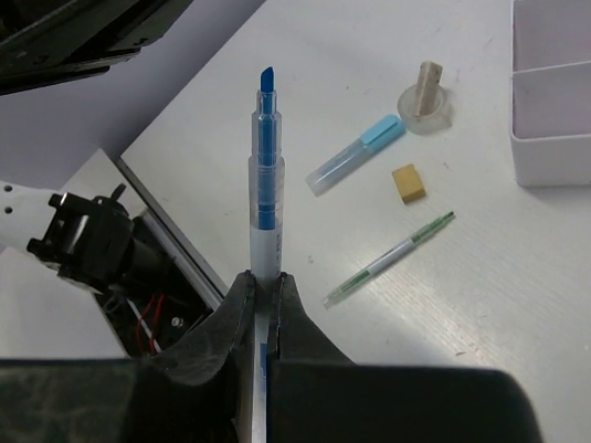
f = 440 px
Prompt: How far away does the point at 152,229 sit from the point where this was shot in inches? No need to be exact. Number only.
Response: 22

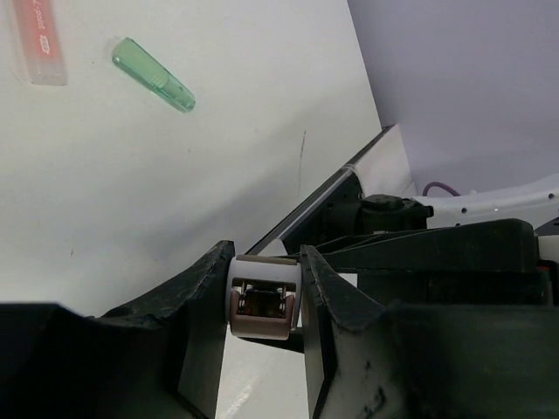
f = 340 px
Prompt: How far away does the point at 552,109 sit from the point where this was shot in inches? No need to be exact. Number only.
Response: 20

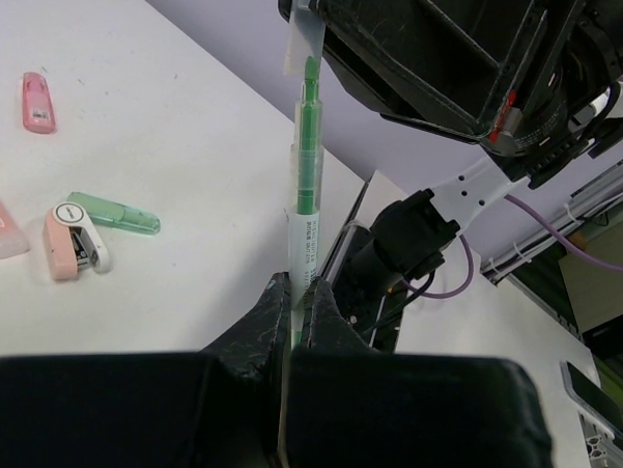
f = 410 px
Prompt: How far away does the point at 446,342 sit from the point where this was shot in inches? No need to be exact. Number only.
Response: 23

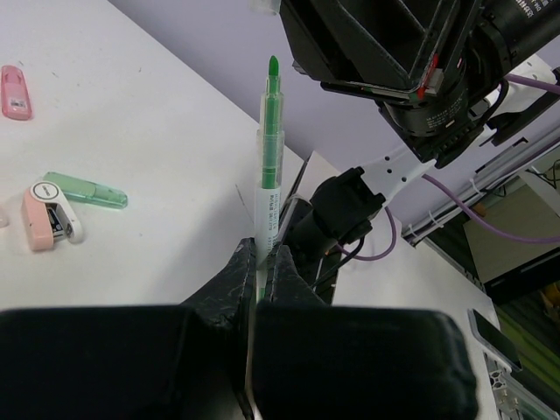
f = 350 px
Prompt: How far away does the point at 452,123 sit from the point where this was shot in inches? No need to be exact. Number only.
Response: 10

